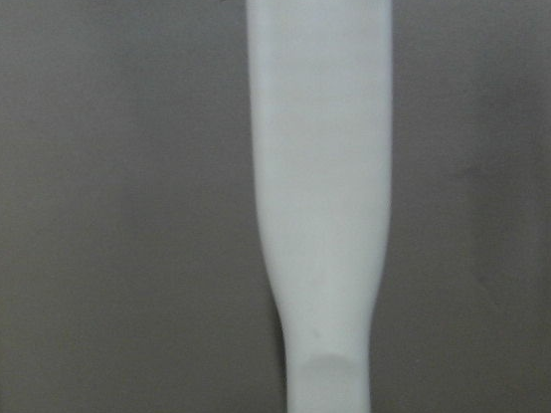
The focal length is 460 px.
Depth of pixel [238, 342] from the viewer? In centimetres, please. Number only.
26.3
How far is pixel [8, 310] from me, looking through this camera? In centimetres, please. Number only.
27.9
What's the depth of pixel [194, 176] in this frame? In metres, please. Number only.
0.257
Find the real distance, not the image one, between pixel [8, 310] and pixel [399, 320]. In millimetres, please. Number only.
230
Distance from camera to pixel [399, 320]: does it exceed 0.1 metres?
Yes.
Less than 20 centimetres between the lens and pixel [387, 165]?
Yes.
